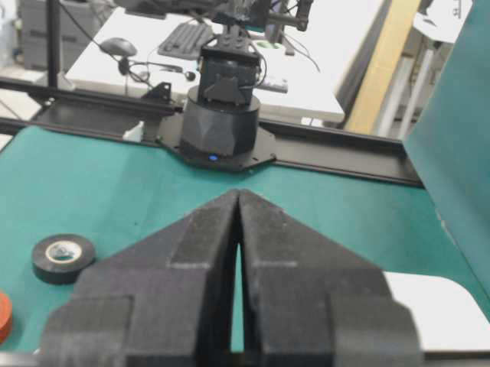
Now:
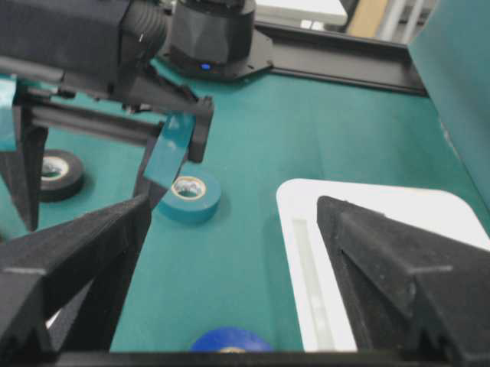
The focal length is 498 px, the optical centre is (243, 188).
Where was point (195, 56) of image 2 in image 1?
[203, 149]
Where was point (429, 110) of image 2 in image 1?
[425, 201]
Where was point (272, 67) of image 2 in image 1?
[275, 160]
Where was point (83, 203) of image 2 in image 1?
hidden
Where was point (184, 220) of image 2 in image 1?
hidden
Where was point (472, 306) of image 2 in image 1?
on the gripper
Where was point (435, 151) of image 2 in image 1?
[433, 239]
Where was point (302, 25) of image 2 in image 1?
[302, 122]
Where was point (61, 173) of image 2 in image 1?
[74, 257]
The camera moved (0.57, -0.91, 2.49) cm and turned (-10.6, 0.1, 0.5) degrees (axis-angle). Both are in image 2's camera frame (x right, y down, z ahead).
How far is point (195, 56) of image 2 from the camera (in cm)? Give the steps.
Match in image 1: (203, 149)
Lens distortion: small
With the camera's turn undone = (203, 149) rotated by (10.6, -0.1, -0.5) degrees = (200, 54)
Parallax in x = 200 - 195 = 5 px, too small to triangulate
Depth by eye: about 72.6 cm
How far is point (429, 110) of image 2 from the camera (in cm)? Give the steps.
Match in image 1: (425, 201)
Lens distortion: small
With the camera's turn undone = (425, 201) rotated by (10.6, -0.1, -0.5) degrees = (426, 107)
Parallax in x = 426 - 429 = -3 px, too small to triangulate
Depth by eye: about 77.7 cm
